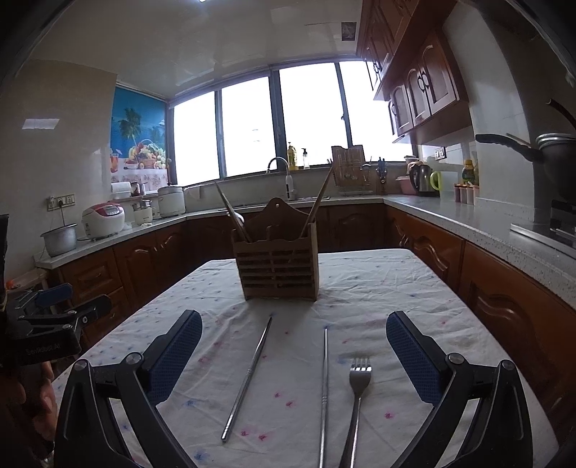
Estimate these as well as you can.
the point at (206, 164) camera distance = 1794mm
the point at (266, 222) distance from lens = 372mm
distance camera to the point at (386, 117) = 1456mm
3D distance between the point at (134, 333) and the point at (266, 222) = 288mm
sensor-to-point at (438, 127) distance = 879mm
